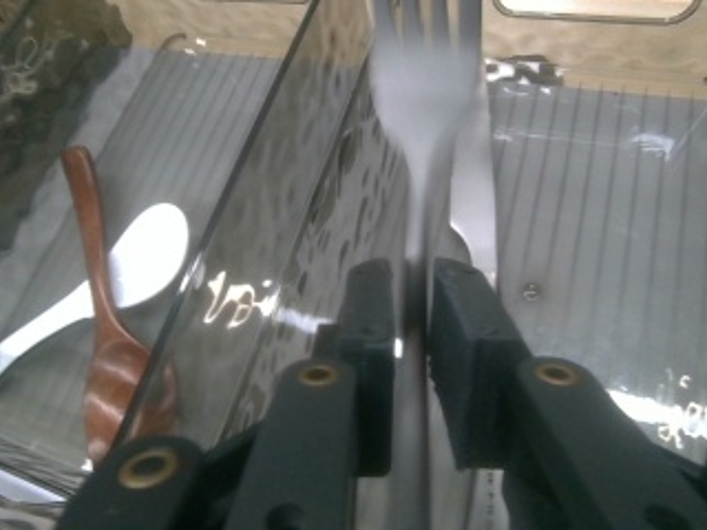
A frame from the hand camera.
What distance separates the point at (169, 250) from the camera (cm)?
22.7
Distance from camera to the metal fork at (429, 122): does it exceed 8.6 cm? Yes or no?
Yes.
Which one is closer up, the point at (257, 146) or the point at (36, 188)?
point at (257, 146)
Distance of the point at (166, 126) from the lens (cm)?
28.8
